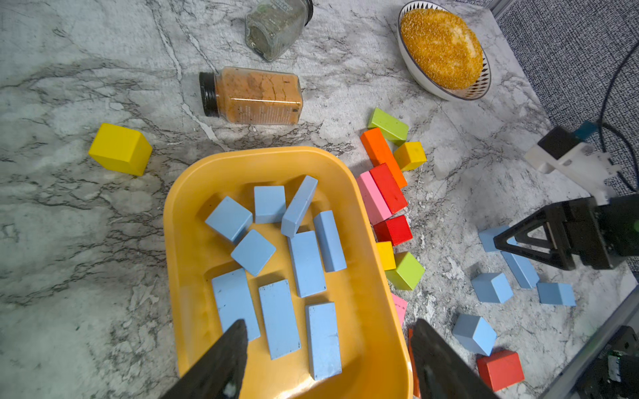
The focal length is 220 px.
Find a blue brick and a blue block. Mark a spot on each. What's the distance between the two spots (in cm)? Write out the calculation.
Blue brick: pixel (280, 323), depth ≈ 20.6 cm
Blue block: pixel (234, 301), depth ≈ 19.9 cm
Offset in the image plane ≈ 4.6 cm
Depth offset = 20.6 − 19.9 = 0.7 cm
Straight-line distance = √(offset in the image plane² + depth offset²) = √(4.6² + 0.7²) = 4.7 cm
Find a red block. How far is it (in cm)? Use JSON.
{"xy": [500, 367], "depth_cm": 27.5}
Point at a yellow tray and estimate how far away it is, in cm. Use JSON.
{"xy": [376, 374], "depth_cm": 21.6}
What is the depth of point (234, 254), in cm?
19.5
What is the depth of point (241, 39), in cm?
29.8
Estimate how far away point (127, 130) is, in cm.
19.6
